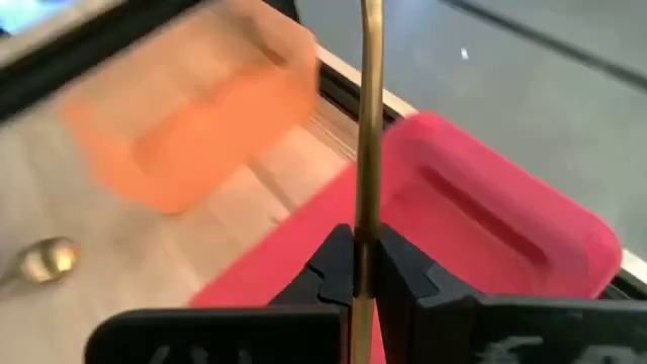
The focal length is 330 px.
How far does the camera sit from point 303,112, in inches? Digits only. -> 11.3
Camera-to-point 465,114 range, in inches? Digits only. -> 51.4
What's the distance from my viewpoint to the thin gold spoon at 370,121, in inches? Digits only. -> 3.6
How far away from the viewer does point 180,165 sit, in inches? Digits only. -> 9.2
